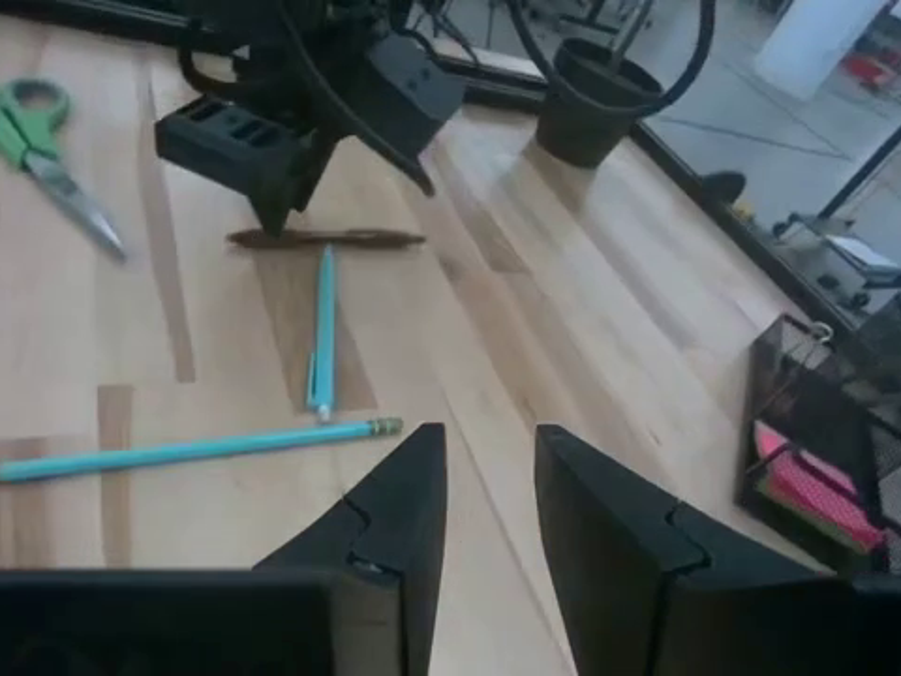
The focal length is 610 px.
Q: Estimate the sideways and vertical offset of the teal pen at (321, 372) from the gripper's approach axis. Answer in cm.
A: To line the gripper up with the teal pen at (321, 372) in its own frame, it should move 7.1 centimeters to the left and 7.4 centimeters down.
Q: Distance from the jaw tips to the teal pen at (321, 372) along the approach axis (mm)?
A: About 203 millimeters.
